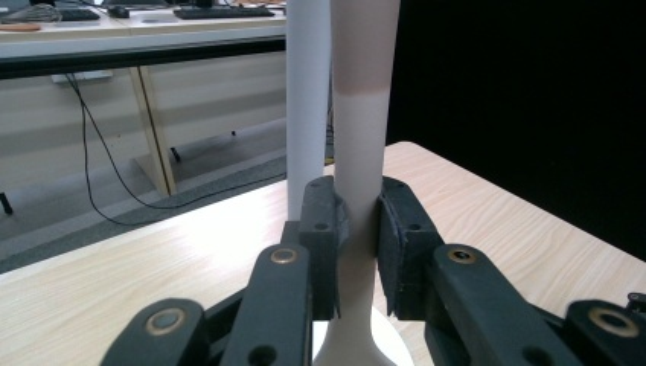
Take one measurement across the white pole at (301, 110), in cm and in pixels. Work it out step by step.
Real span ~ 1.8 cm
Edges: (287, 110), (326, 110)
Span in pixels = 326 - 287 = 39 px
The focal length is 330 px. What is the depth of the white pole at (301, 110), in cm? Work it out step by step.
Distance from the camera = focal length * real span / span in pixels = 330 * 1.8 / 39 = 15.2 cm
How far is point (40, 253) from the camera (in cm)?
118.3
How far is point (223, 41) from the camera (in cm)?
102.9
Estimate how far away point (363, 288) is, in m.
0.10
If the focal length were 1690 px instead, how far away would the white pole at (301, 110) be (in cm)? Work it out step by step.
Distance from the camera = focal length * real span / span in pixels = 1690 * 1.8 / 39 = 78.0 cm
